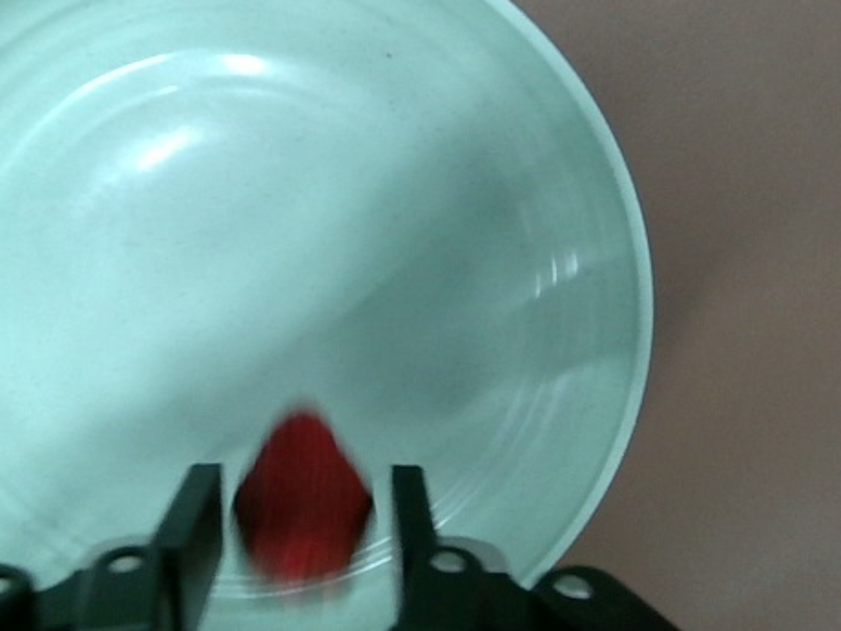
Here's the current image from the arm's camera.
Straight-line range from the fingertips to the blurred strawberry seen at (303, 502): 0.6 in.
